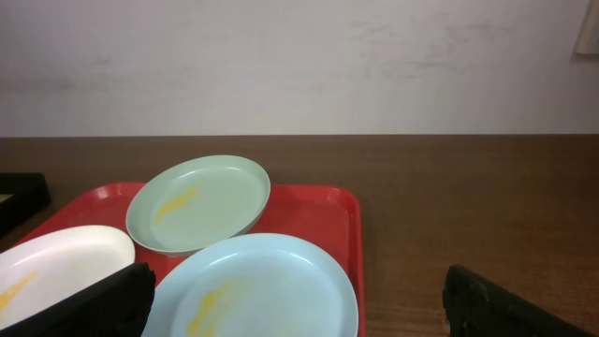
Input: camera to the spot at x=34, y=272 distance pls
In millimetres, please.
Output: It's 337 millimetres away.
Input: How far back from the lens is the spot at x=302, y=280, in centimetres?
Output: It's about 29.5 centimetres away.
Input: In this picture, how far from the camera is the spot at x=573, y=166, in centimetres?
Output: Close to 45.4 centimetres.
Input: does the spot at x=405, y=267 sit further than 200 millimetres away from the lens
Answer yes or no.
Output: Yes
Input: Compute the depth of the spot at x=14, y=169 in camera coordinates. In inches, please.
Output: The spot at x=14, y=169 sits about 23.3 inches away.
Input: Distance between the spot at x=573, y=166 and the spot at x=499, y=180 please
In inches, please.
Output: Just about 5.0 inches.
